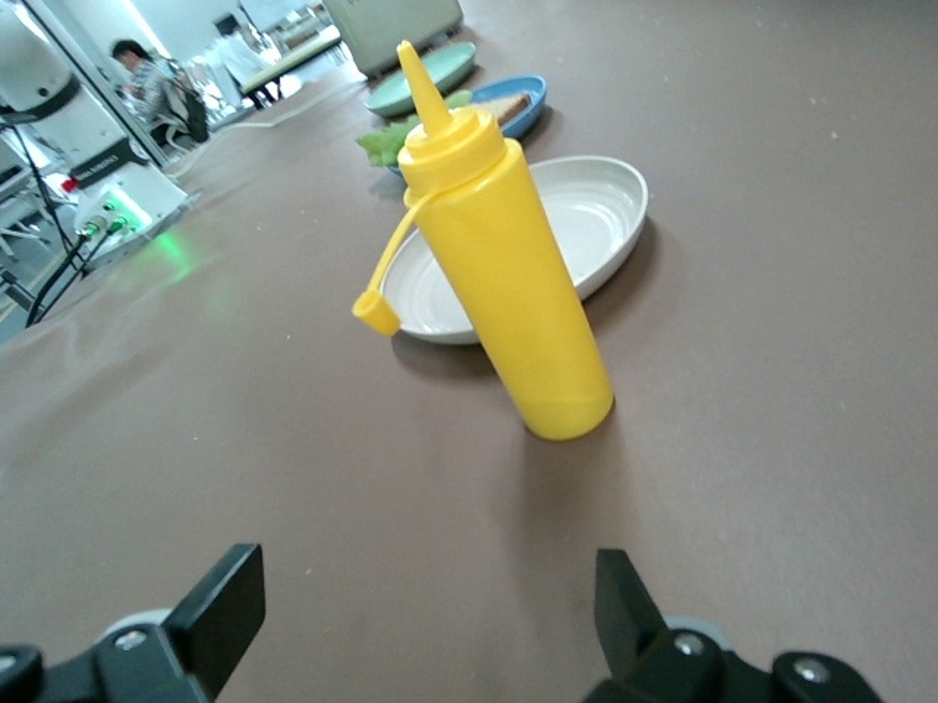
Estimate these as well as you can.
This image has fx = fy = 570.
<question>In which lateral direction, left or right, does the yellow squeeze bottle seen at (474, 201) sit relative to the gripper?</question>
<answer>right</answer>
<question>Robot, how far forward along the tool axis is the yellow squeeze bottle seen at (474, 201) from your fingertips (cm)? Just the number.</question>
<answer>4</answer>
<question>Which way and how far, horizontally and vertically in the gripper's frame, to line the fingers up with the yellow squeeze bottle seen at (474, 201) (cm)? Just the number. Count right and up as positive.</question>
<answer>1, 11</answer>
